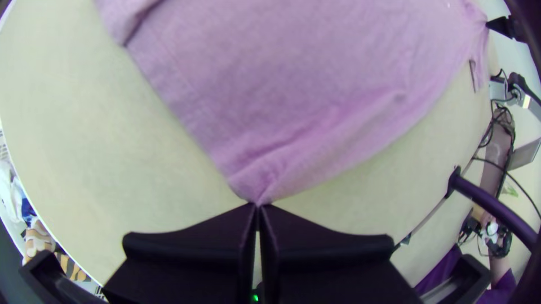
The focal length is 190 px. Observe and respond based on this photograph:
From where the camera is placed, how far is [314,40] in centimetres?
12.5

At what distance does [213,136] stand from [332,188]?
0.113 m

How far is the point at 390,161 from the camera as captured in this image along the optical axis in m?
0.169

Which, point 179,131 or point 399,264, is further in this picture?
point 399,264

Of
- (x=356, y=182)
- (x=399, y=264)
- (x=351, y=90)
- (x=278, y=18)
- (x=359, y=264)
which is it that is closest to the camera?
(x=359, y=264)

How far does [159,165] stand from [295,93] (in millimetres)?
118

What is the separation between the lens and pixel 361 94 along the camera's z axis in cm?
14.2

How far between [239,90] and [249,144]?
0.040 metres

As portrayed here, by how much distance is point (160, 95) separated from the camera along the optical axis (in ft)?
0.407

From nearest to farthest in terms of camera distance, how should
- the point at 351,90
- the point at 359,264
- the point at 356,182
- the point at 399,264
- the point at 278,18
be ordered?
the point at 359,264 → the point at 278,18 → the point at 351,90 → the point at 356,182 → the point at 399,264

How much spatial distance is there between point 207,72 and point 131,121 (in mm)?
70

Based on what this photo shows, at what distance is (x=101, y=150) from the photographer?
12.8 centimetres

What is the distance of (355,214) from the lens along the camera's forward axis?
18.4 cm

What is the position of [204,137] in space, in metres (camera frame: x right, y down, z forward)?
(-0.038, -0.014, 0.138)

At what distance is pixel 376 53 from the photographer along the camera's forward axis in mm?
132

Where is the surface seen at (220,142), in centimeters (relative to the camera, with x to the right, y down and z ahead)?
(-2.7, -1.0, 14.1)

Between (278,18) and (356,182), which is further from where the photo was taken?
(356,182)

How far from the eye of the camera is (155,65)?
0.116 meters

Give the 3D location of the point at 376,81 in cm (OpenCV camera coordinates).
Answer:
(10.6, -6.6, 14.0)

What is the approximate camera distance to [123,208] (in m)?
0.147

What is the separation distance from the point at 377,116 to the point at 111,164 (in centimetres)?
23.6

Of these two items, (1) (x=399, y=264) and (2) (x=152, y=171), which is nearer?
(2) (x=152, y=171)
